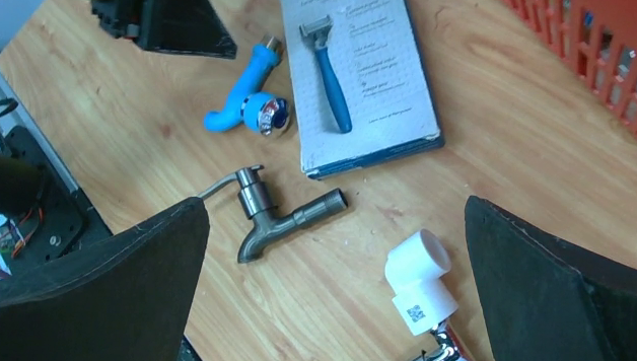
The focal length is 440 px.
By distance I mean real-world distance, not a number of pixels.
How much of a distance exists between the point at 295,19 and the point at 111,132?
257 millimetres

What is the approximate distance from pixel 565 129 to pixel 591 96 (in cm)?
3.2

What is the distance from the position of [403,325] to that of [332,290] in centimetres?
6.2

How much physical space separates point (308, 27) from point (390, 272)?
22.7cm

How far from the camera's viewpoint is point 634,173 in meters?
0.291

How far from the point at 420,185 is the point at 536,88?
4.63 inches

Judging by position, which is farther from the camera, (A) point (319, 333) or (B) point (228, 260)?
(A) point (319, 333)

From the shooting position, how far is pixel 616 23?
207mm

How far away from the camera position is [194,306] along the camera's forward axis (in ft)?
0.314

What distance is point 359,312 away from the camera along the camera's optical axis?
0.345 metres

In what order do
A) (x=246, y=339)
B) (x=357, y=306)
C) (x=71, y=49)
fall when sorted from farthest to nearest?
(x=71, y=49), (x=246, y=339), (x=357, y=306)

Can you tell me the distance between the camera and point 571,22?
0.827 feet

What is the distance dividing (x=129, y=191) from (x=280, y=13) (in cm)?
24.6

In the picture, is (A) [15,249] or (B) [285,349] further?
(A) [15,249]

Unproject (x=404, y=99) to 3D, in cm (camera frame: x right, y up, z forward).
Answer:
(6.7, 6.3, 33.5)

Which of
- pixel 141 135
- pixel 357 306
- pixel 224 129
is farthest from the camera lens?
pixel 141 135

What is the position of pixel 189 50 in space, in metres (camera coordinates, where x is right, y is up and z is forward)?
(-0.104, 0.105, 0.350)

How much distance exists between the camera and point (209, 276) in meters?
0.106

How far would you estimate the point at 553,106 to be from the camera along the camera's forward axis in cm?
32.2

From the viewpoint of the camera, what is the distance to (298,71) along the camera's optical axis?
0.382 metres

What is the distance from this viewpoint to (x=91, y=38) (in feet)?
1.836

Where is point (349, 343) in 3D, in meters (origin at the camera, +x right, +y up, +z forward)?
(0.024, -0.126, 0.342)

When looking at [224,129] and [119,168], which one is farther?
[119,168]
